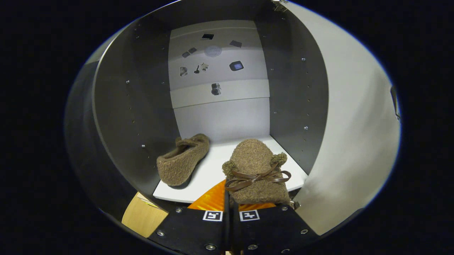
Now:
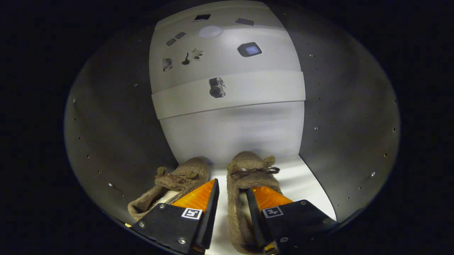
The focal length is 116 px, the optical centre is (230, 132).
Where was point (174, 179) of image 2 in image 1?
[190, 139]
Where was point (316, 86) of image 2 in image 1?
[275, 87]
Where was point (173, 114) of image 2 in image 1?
[185, 105]
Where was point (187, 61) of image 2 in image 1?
[197, 71]
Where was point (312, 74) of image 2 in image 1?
[273, 80]
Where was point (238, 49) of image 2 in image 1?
[230, 65]
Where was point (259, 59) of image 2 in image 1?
[241, 72]
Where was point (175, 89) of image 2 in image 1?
[189, 88]
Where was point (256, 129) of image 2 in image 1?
[239, 114]
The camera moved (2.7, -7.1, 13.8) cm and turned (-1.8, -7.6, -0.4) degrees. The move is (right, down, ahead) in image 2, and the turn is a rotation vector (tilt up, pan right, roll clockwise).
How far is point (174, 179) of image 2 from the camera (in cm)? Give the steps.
In image 1: (190, 139)
Lens distortion: too large to triangulate
Depth ≈ 15.9 cm
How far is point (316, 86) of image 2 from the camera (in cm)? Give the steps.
In image 1: (275, 87)
Lens distortion: too large to triangulate
Depth ≈ 14.0 cm
